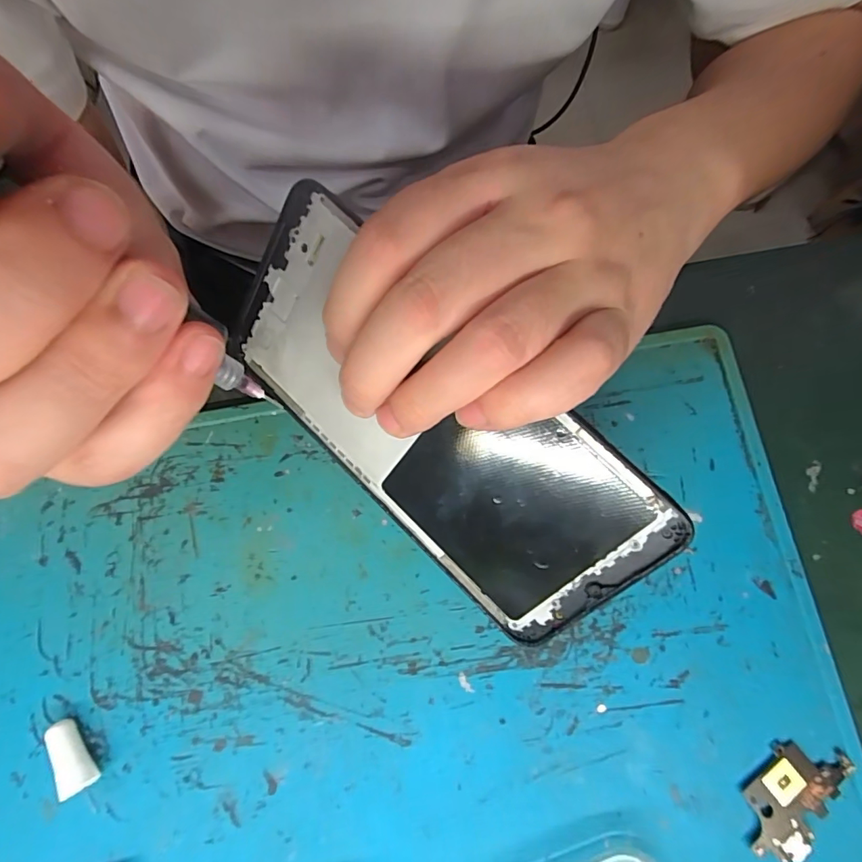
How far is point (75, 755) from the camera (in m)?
0.15
